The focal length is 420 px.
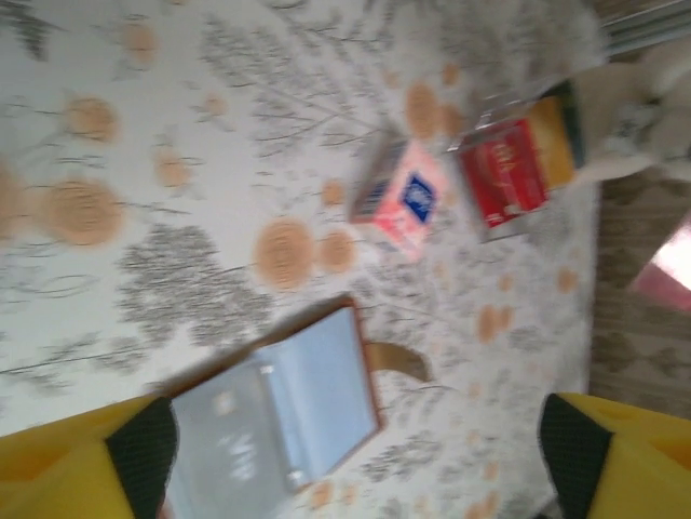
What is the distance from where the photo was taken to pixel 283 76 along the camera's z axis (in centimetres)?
24.2

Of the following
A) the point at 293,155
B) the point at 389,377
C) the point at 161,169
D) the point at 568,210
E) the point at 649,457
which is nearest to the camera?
the point at 649,457

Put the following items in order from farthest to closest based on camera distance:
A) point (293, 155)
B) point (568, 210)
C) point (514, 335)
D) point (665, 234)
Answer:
point (665, 234)
point (568, 210)
point (514, 335)
point (293, 155)

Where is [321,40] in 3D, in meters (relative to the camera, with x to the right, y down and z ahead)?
(-0.017, -0.136, 0.260)

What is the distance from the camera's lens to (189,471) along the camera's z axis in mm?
202

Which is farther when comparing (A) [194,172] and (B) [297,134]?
(B) [297,134]

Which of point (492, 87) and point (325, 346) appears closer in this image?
point (325, 346)

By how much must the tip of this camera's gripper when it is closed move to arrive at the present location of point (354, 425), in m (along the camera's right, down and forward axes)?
(0.002, 0.077, 0.189)

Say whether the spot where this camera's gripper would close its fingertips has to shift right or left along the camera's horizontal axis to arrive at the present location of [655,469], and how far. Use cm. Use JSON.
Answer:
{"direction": "right", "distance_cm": 4.3}

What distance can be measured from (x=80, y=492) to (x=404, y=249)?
237 mm

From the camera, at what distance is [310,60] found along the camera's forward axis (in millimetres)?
255

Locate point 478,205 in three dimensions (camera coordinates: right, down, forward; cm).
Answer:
(12.1, -5.1, 39.3)

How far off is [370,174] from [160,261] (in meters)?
0.16

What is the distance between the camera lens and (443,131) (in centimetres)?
35.7

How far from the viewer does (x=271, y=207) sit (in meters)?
0.24

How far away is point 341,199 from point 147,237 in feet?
0.41

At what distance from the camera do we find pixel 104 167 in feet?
0.59

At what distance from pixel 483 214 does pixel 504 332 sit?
141 mm

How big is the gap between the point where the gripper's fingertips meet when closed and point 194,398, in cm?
13.7

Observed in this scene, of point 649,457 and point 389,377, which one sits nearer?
point 649,457

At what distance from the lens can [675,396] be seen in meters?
0.64

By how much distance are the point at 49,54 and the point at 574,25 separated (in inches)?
24.97

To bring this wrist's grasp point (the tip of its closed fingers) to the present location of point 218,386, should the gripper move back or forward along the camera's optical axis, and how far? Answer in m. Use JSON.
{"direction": "forward", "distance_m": 0.118}

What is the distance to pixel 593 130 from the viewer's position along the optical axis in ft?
1.42

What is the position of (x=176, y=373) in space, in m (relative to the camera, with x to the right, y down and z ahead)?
(-0.085, 0.056, 0.206)

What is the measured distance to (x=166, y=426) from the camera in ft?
0.30

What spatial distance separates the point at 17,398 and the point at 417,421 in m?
0.28
